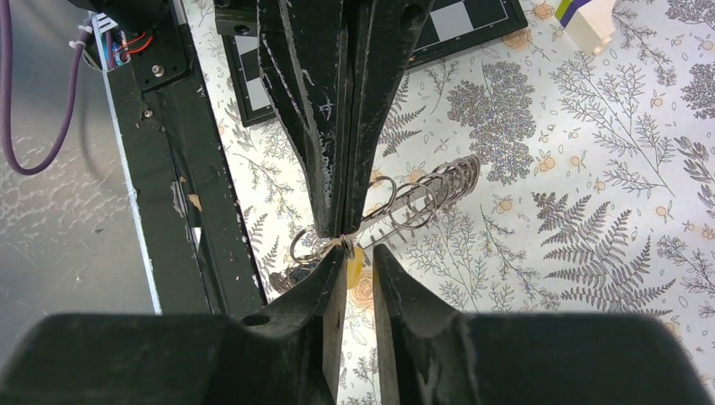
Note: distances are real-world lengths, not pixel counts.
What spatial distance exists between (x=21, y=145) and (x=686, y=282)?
2.546 ft

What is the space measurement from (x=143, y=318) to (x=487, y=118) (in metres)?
0.39

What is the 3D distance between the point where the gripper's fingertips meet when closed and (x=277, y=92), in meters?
0.07

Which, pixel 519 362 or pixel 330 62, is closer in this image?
pixel 519 362

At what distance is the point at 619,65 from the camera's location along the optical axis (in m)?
0.36

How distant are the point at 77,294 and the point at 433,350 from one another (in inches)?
20.96

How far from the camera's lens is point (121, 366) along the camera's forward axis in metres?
0.03

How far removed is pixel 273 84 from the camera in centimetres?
15.3

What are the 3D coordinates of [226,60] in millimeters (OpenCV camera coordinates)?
(-164, -178, 441)

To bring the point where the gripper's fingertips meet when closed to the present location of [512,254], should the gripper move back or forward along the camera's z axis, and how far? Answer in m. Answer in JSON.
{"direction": "forward", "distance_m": 0.209}

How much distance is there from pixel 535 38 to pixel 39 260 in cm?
63.8

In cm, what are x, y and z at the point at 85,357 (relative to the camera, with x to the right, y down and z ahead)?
(-2.4, 1.3, 3.1)

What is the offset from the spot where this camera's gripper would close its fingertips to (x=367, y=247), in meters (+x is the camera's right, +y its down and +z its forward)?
(0.007, 0.024, 0.232)

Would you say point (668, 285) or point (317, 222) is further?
point (668, 285)

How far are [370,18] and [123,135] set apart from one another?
0.46 meters

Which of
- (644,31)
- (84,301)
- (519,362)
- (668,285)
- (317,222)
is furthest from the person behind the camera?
(84,301)

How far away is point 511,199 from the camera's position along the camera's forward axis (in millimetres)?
365

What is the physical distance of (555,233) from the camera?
354mm

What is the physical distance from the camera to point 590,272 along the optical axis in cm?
34.4

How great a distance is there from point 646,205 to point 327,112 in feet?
1.19

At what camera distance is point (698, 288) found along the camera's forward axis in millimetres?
327

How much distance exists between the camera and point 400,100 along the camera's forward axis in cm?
39.8

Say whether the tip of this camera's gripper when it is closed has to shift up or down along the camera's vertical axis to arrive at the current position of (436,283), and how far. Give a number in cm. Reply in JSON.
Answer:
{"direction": "down", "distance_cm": 5.9}

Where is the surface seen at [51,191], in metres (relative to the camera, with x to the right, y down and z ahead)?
(-0.394, -0.020, 0.460)

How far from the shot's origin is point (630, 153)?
1.152 ft

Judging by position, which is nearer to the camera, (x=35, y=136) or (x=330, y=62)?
(x=330, y=62)

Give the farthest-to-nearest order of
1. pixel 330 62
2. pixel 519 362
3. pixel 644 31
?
pixel 644 31 → pixel 330 62 → pixel 519 362
